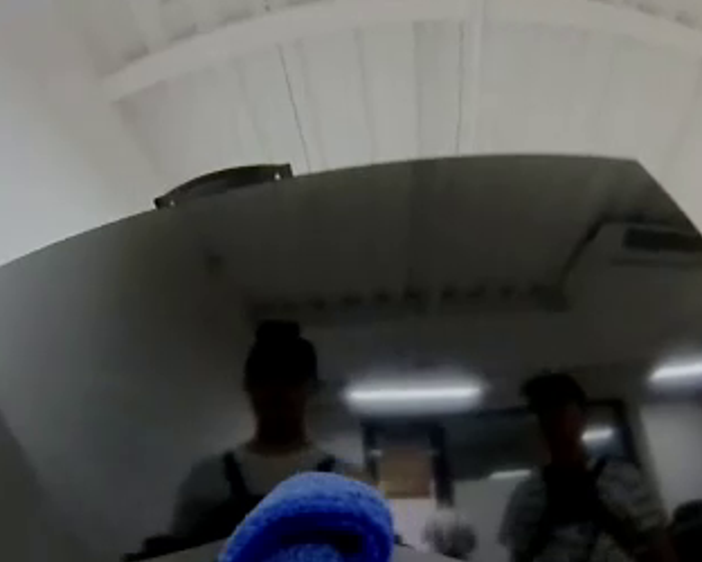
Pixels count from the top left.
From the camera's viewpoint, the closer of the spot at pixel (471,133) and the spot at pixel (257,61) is the spot at pixel (257,61).
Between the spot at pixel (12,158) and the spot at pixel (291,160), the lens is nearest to the spot at pixel (12,158).
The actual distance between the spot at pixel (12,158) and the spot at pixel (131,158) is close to 0.69 m.
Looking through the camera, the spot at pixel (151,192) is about 1.56 m away.
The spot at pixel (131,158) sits 1.42 m from the camera.
